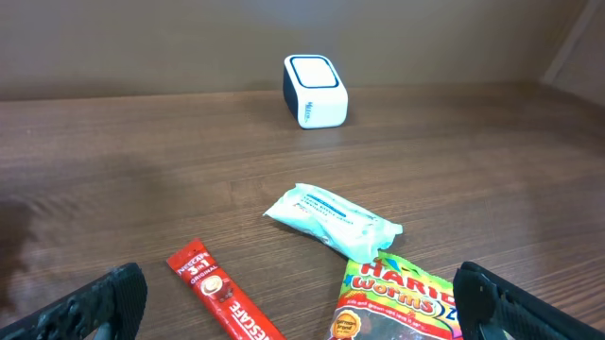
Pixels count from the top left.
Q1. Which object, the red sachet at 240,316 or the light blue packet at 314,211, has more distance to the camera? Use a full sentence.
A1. Of the two, the red sachet at 240,316 and the light blue packet at 314,211, the farther is the light blue packet.

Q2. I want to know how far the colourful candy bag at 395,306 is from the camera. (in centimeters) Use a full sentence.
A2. The scene depth at the colourful candy bag at 395,306 is 24.0 centimeters.

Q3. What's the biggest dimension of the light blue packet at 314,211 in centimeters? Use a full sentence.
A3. The span of the light blue packet at 314,211 along its longest direction is 12.0 centimeters.

